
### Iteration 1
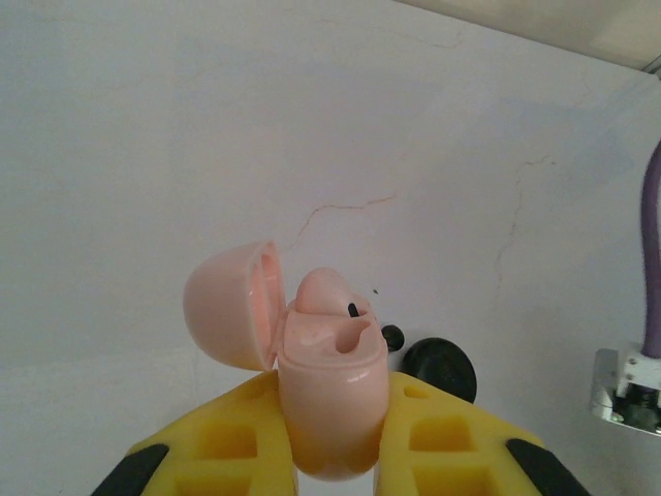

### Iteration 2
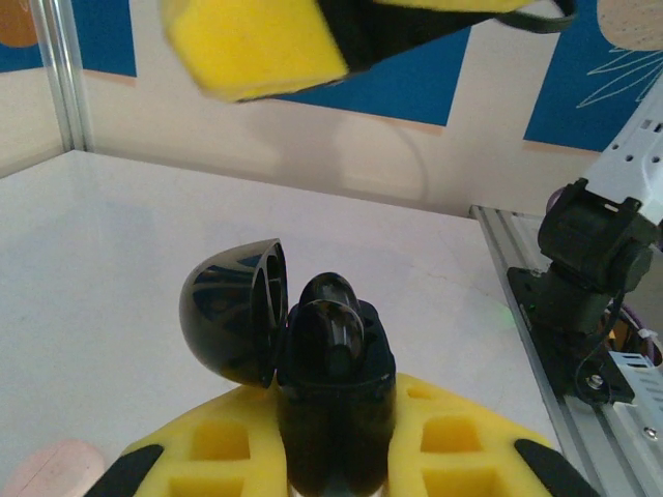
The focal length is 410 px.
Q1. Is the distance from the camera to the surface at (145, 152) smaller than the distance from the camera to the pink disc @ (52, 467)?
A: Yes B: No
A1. B

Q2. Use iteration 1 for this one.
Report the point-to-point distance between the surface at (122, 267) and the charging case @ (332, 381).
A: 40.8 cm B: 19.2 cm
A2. B

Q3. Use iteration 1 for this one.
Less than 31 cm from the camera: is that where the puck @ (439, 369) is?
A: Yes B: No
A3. A

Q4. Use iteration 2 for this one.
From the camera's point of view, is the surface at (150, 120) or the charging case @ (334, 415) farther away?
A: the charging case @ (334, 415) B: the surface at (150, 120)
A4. B

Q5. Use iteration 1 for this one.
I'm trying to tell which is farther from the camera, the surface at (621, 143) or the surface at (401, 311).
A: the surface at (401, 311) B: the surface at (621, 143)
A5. B

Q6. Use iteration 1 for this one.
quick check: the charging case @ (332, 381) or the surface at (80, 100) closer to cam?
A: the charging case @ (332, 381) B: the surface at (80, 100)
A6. A

